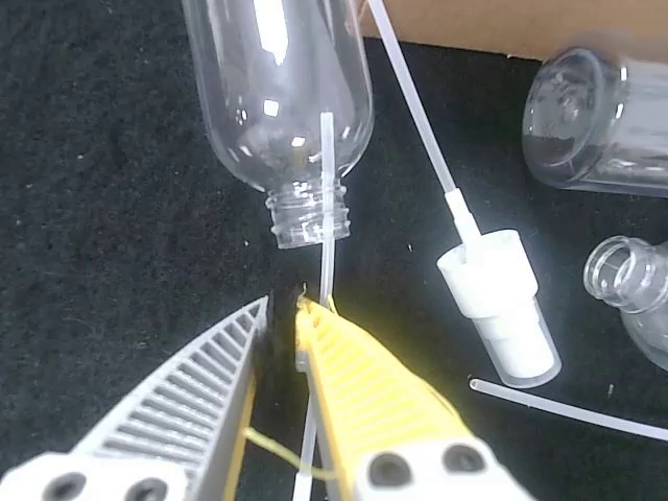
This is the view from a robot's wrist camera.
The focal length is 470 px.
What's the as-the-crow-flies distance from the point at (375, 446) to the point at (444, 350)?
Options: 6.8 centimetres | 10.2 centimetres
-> 6.8 centimetres
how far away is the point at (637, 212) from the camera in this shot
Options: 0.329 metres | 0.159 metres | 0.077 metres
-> 0.159 metres
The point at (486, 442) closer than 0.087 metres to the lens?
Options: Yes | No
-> No
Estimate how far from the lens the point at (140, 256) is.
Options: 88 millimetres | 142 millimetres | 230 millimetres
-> 142 millimetres
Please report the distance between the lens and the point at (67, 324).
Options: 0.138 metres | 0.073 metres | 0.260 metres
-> 0.138 metres
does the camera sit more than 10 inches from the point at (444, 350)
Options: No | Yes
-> No
